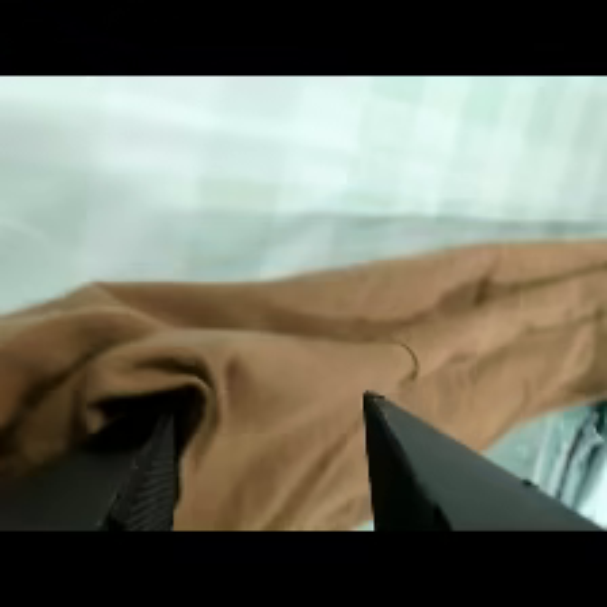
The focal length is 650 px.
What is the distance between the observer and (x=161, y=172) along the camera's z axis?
0.684 feet

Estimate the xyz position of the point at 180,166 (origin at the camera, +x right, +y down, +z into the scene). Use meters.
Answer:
(-0.034, -0.048, 0.213)

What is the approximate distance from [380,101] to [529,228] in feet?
0.68

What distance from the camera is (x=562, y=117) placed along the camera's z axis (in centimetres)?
41.6

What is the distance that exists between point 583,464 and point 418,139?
1.997 feet

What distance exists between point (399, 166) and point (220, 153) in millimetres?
111

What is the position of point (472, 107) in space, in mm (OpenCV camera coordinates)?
(97, -106, 333)

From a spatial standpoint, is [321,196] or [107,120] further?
[321,196]

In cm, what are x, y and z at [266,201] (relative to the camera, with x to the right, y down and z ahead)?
(-0.6, -4.3, 24.8)

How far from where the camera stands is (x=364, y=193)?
29.1 centimetres

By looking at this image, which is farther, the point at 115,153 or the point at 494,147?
the point at 494,147

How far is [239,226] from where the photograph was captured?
0.792ft

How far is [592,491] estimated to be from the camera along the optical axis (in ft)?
2.61

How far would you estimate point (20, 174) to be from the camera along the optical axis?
175 mm

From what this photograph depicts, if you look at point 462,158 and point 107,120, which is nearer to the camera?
point 107,120

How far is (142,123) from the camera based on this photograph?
19.8 cm

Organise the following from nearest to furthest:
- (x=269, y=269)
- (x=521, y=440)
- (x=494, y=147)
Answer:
(x=269, y=269), (x=494, y=147), (x=521, y=440)

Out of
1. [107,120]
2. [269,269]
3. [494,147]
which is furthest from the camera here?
[494,147]

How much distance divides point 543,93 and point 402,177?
141 mm

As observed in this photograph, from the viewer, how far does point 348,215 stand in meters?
0.29

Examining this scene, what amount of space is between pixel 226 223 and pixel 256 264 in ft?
0.08

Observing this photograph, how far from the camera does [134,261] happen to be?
21.2cm

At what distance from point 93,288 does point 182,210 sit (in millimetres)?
42
